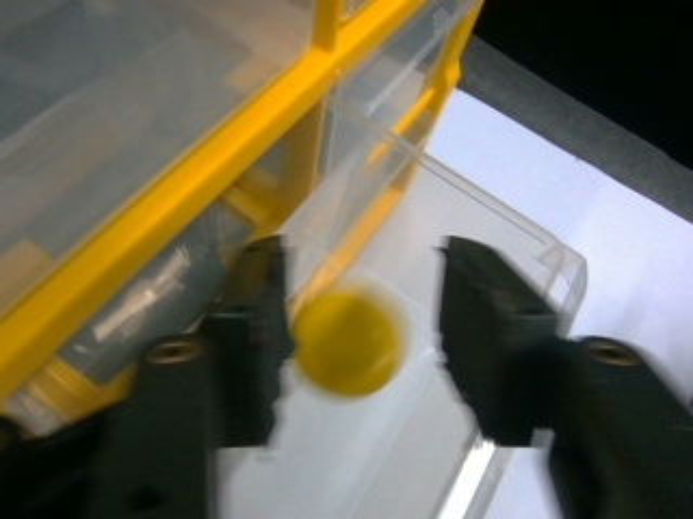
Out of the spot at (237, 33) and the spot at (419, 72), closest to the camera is the spot at (237, 33).
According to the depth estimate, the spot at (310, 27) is 5.0 inches from the camera.
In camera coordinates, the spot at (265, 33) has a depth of 4.4 inches.
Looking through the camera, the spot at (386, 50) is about 6.3 inches away.
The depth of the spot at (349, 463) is 11.2 inches.
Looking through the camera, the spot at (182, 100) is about 3.9 inches away.
